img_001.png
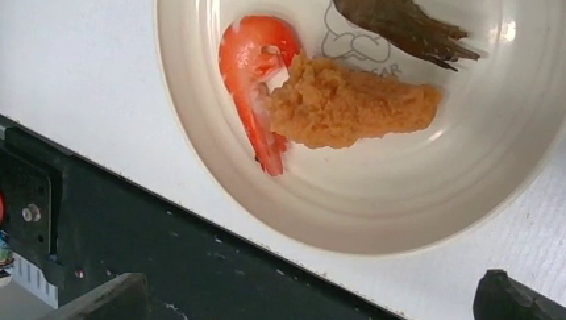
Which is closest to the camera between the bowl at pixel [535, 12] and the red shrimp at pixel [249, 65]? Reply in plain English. The bowl is nearer.
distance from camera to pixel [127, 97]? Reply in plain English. About 35.0 cm.
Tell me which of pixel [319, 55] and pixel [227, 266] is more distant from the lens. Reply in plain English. That's pixel [227, 266].
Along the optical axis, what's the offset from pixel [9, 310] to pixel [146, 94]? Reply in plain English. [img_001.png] Something like -14.5 cm.
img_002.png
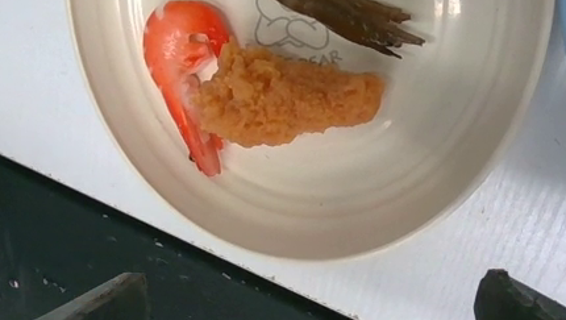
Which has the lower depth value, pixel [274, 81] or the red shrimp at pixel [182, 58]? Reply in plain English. Pixel [274, 81], I think.
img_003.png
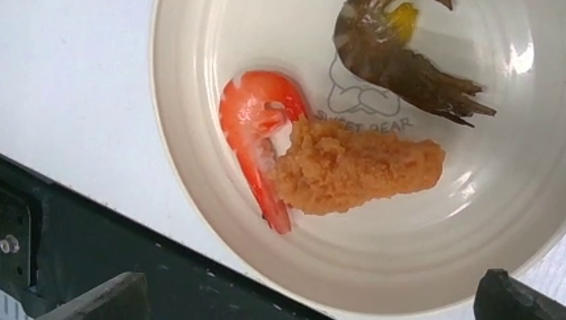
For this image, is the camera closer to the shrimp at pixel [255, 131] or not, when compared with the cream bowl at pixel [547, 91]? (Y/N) N
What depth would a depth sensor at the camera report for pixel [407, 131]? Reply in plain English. Roughly 23.9 cm.
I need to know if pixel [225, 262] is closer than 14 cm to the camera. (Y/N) N
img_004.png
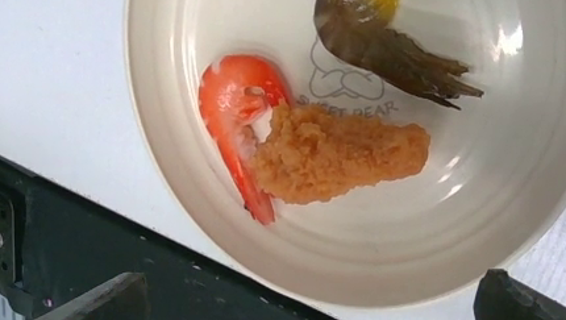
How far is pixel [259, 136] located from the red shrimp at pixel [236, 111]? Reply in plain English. 1.5 cm or so.
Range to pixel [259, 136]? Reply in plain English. 26.3 cm from the camera.
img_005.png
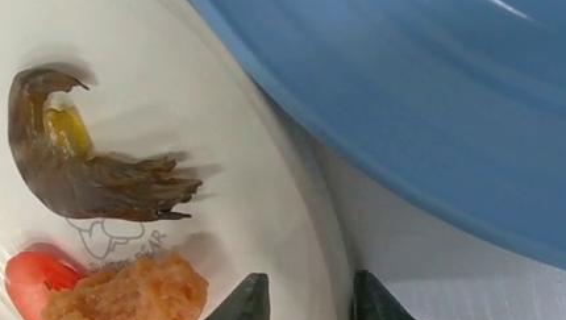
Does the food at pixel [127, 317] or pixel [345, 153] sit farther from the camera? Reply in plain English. The food at pixel [127, 317] is deeper.
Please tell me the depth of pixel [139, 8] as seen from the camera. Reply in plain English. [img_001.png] Maybe 33.0 cm.
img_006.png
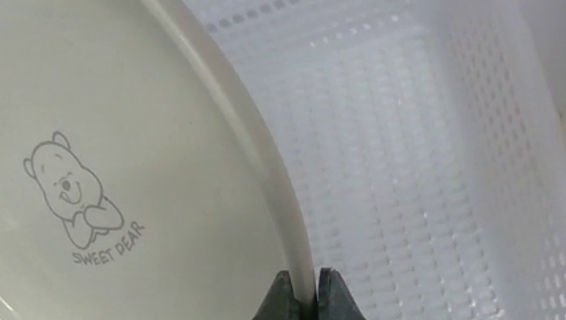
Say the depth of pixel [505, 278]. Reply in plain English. 36.9 cm or so.
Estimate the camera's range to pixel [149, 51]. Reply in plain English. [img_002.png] Looks like 26.3 cm.
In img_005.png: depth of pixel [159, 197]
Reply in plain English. 15.6 cm or so.
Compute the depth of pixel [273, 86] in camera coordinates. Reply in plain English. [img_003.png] 26.2 cm.
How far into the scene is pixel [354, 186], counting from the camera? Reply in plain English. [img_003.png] Its depth is about 22.7 cm.
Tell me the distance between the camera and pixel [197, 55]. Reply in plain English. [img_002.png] Roughly 25.2 cm.
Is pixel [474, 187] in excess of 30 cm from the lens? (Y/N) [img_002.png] N
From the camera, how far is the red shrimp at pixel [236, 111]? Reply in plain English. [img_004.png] Somewhere near 26.0 cm.
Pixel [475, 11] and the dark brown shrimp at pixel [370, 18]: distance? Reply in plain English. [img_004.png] I get 3.9 cm.
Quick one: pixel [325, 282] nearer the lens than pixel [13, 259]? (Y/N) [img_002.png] Y
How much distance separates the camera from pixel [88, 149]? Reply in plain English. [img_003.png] 35.1 cm.
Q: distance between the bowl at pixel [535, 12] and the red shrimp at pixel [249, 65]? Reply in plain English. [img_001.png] It comes to 13.0 cm.
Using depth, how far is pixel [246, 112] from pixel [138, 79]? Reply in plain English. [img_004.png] About 5.3 cm apart.
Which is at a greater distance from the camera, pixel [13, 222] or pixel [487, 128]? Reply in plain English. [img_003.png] Pixel [13, 222] is further away.
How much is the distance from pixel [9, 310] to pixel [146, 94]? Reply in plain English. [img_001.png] They're about 26.8 cm apart.
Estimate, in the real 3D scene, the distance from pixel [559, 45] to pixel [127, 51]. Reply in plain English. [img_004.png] My estimate is 17.9 cm.
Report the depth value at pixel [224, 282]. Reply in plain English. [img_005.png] Looks like 16.5 cm.
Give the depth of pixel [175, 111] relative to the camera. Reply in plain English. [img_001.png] Roughly 29.0 cm.
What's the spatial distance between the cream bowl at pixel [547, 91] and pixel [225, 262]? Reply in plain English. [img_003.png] About 18.8 cm apart.
